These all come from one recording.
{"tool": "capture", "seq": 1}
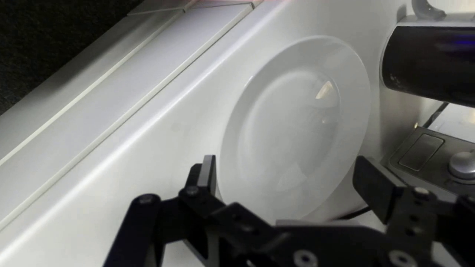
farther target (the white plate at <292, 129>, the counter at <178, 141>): The white plate.
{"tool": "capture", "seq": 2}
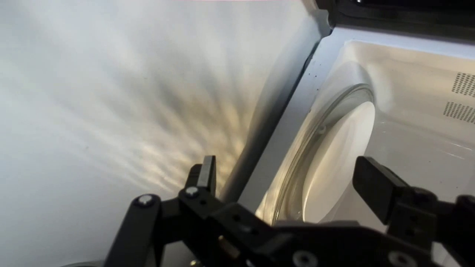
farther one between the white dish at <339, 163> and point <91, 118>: The white dish at <339, 163>.
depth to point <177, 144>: 0.215 meters.
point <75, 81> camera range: 0.143 meters.
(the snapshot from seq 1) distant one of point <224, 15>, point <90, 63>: Point <90, 63>.
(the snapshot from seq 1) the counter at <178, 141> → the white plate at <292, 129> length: 0.115 meters.
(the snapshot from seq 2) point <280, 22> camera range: 0.250 meters.
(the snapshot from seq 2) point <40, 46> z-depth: 0.127 meters.
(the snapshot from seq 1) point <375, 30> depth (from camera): 0.259 meters.
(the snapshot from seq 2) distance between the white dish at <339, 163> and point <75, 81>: 0.354 meters.
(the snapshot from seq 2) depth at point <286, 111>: 0.291 meters.
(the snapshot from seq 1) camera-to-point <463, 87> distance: 0.231 meters.
